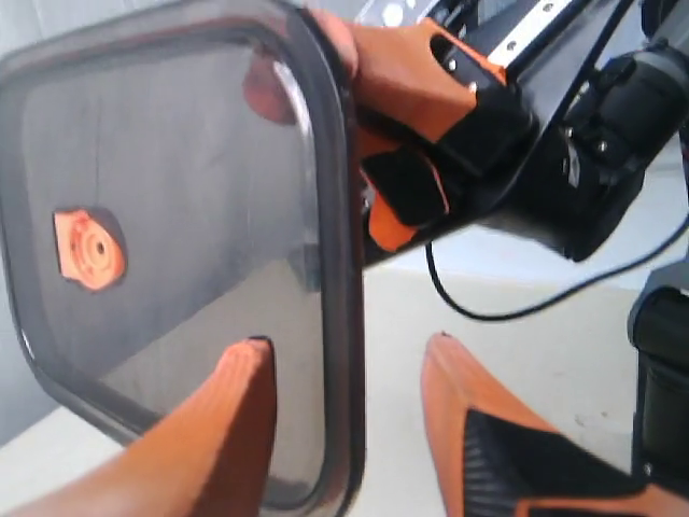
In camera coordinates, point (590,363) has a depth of 709 millimetres.
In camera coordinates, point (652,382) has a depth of 496 millimetres.
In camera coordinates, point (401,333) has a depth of 836 millimetres.
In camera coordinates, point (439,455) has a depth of 105 millimetres.
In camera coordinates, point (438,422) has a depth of 105 millimetres.
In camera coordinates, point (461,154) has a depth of 195 millimetres.
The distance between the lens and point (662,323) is 456 millimetres.
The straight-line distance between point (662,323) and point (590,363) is 276 millimetres.
